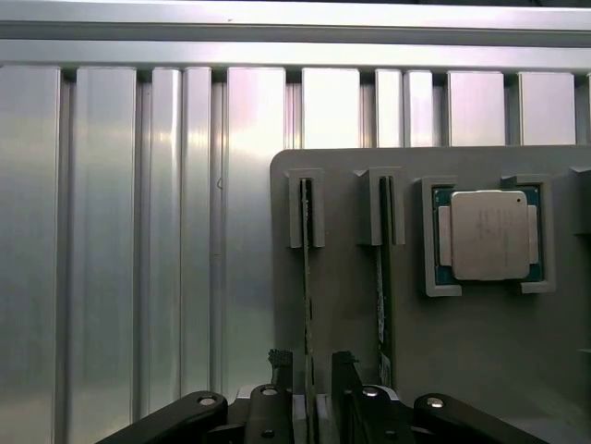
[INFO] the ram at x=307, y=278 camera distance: 0.165 m.
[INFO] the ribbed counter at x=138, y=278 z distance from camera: 0.190 m.
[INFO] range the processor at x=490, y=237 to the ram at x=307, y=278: 0.090 m.
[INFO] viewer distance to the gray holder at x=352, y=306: 0.181 m.
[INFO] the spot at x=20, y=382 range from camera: 0.183 m.
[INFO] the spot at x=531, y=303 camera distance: 0.185 m.
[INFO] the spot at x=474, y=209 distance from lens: 0.173 m.
